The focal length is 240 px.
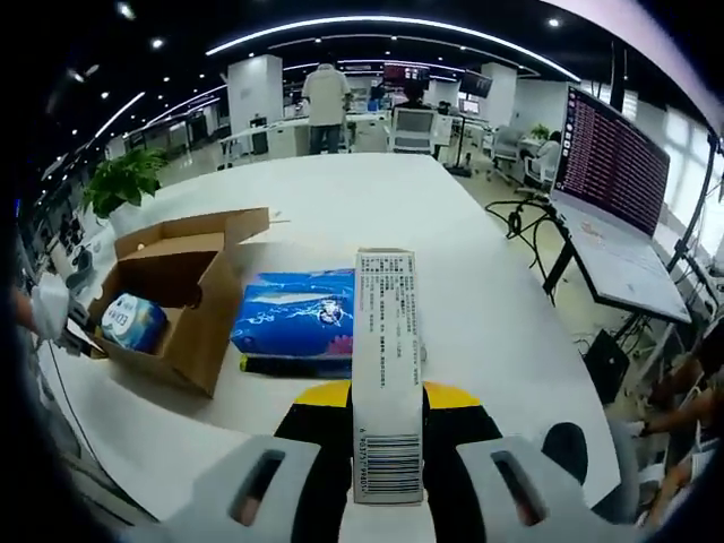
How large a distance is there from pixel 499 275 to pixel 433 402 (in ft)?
1.07

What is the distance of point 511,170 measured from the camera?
117.39 inches

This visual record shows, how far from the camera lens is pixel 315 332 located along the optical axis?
0.21 meters

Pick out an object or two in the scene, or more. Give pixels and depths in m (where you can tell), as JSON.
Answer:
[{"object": "long white carton", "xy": [386, 362], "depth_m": 0.089}, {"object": "potted plant", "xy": [119, 181]}, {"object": "wipes pack", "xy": [132, 320]}, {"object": "blue soft pack", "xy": [296, 316], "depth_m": 0.211}, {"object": "laptop", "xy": [611, 181]}, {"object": "white table", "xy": [475, 283], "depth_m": 0.341}]

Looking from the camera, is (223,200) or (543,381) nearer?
(543,381)

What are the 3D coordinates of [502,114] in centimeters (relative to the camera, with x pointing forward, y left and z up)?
(420.7, -295.1, 389.2)

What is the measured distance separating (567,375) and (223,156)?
17.391ft

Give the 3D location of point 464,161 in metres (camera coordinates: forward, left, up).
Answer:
(3.277, -1.321, 1.809)

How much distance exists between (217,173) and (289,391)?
1.09 metres

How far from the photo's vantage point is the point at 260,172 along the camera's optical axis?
76.9cm

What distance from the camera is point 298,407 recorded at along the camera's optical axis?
0.08m

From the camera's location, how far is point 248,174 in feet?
2.51

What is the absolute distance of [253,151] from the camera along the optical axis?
3.46 m

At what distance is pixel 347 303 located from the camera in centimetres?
22.5

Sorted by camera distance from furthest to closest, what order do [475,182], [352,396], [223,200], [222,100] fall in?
[222,100] > [475,182] > [223,200] > [352,396]

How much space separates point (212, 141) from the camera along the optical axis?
3.83m

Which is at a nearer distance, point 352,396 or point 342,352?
point 352,396

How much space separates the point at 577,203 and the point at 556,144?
288.0cm
